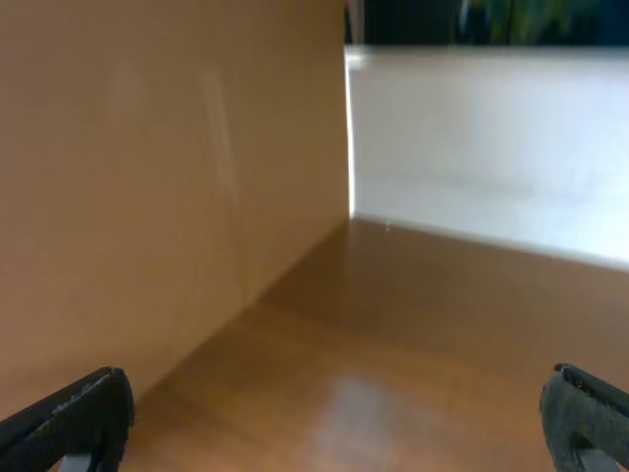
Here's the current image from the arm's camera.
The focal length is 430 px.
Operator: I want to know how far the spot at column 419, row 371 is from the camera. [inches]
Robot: 23.4
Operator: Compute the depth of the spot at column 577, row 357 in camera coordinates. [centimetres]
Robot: 59.8
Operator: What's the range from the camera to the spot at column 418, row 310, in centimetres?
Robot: 71.8
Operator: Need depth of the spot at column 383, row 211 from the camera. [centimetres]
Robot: 104.0
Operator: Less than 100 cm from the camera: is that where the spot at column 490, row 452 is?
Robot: yes
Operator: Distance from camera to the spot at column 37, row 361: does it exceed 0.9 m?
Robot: no
